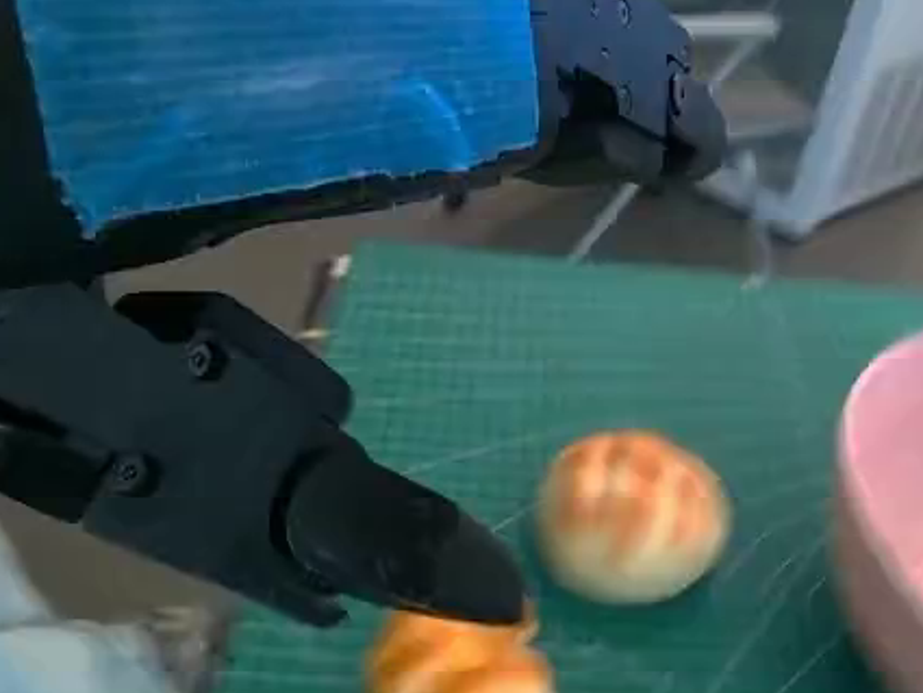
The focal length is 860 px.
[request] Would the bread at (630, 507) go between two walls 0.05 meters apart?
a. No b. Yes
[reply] a.
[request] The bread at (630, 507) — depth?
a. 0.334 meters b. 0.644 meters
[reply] a.
